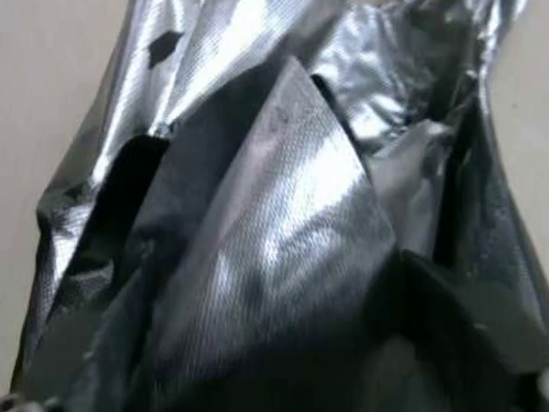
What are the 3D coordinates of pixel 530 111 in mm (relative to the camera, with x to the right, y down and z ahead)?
(122, -34, 223)

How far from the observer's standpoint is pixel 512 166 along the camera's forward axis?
22.8cm

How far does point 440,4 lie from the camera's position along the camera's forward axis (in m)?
0.186

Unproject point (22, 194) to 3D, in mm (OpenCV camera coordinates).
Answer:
(-219, -8, 363)

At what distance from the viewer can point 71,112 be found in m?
0.334

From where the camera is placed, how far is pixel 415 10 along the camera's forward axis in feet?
0.598

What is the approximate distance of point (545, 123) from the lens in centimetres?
22.1

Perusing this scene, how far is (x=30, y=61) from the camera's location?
0.344 m

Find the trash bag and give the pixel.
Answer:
(275, 277)

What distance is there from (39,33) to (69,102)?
50 millimetres

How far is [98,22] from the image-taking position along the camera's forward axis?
315 mm

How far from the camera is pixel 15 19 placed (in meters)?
0.346
